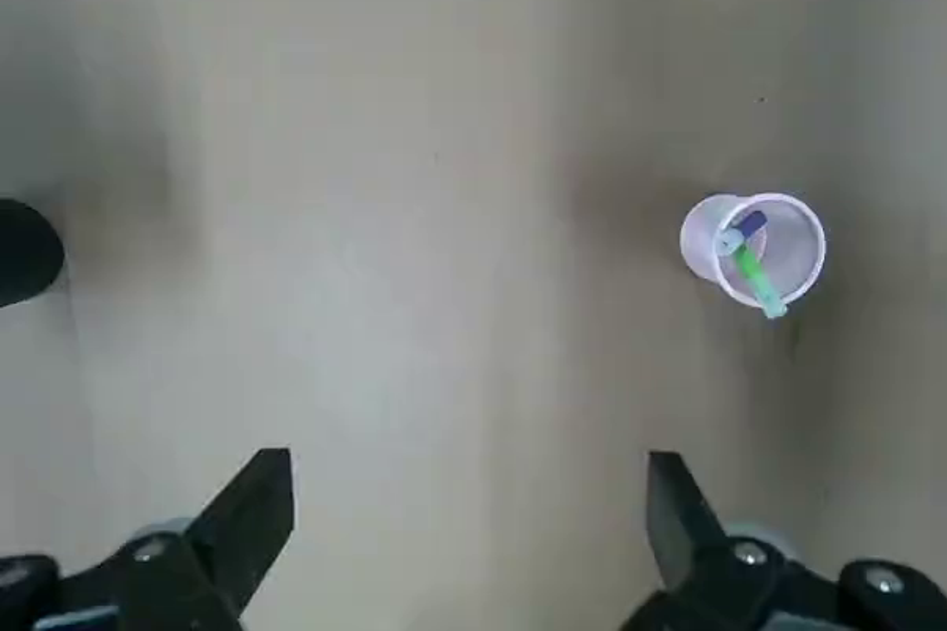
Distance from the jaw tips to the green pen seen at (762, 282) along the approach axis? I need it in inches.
12.8in ahead.
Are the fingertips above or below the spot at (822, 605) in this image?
In the image, the fingertips are above the spot at (822, 605).
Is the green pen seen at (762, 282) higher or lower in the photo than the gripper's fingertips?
In the photo, the green pen seen at (762, 282) appears higher than the gripper's fingertips.
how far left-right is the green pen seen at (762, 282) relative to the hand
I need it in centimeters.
From here, 20.2cm right.
